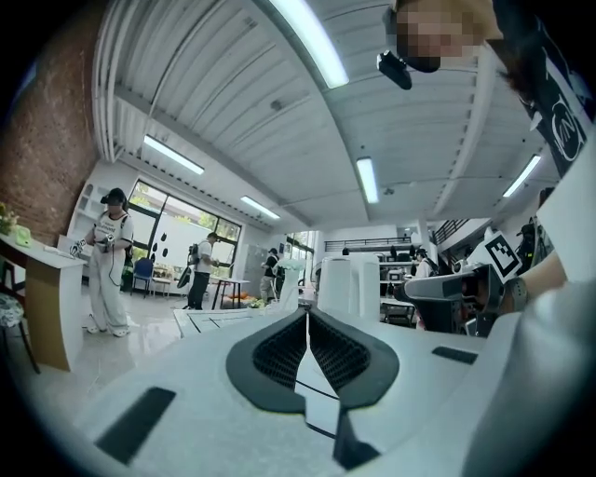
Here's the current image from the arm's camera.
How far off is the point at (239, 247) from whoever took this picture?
4.44 m
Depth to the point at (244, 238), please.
4.55 m
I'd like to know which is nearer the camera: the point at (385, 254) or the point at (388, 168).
the point at (388, 168)
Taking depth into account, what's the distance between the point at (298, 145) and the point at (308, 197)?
1.46 m
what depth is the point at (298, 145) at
1.94 m
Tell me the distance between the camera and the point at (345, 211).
3.75 m
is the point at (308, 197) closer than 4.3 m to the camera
yep
